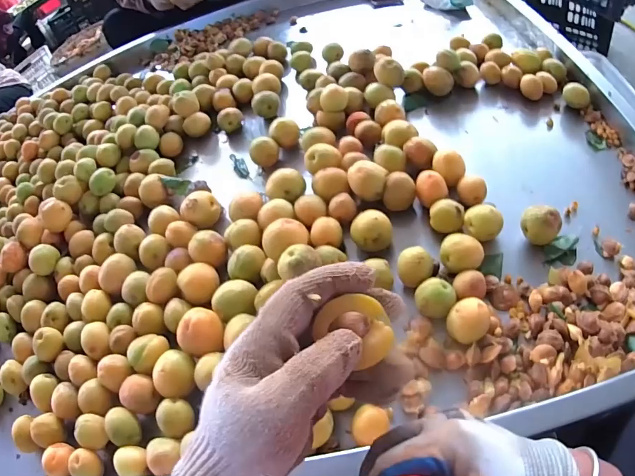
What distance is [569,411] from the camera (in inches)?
11.76

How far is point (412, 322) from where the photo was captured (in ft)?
1.424

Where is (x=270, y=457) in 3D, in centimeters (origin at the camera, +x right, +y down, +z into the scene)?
(-2.5, 10.9, 19.8)

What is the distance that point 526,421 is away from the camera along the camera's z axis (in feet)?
0.986

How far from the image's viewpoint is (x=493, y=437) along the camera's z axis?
0.212m

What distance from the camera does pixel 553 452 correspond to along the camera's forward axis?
0.700 ft

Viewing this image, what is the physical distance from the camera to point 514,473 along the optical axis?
0.644 feet

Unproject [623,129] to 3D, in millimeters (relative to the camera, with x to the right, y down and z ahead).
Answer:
(432, -176, 502)

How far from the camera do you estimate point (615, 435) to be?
12.09 inches

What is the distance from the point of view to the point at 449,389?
1.322 feet

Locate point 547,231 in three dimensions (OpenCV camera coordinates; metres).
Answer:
(0.249, -0.014, 0.429)

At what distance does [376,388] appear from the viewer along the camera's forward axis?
25.0 centimetres
